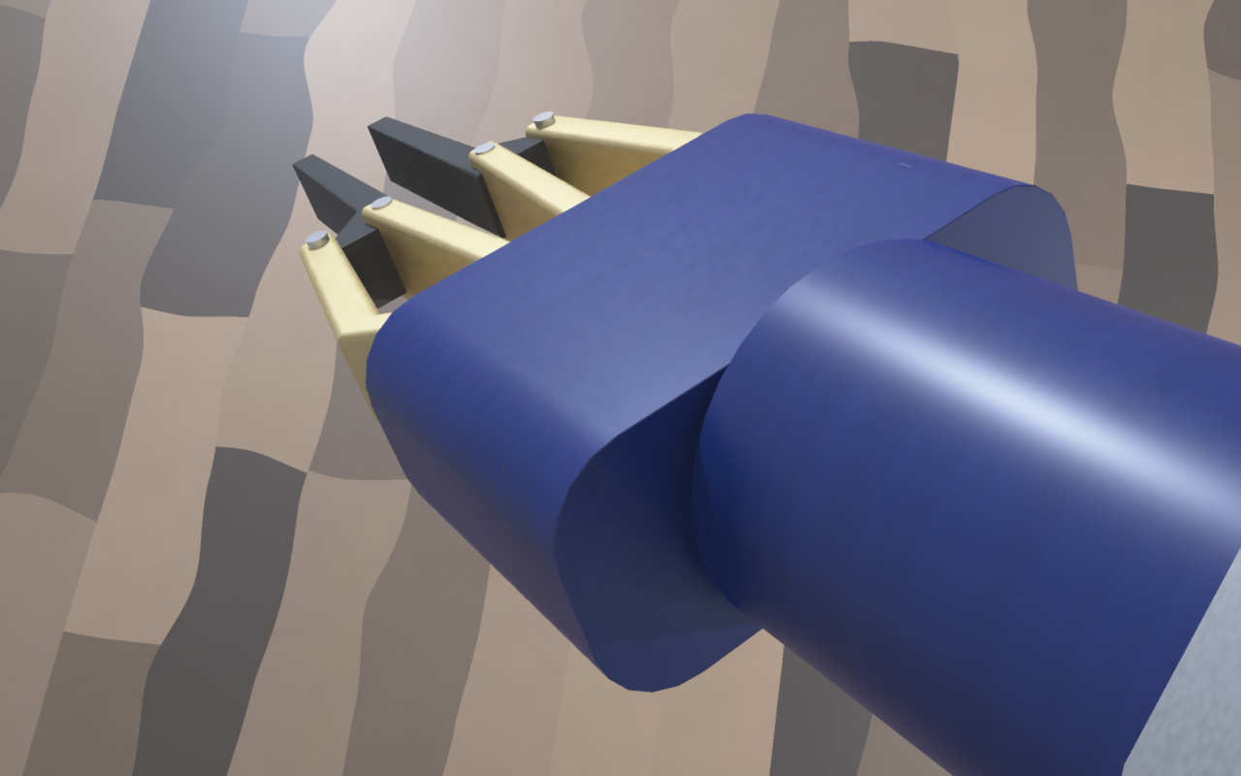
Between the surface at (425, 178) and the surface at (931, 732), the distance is 203 mm.
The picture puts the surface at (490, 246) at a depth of 232 mm.
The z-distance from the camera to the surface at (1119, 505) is 114 mm.
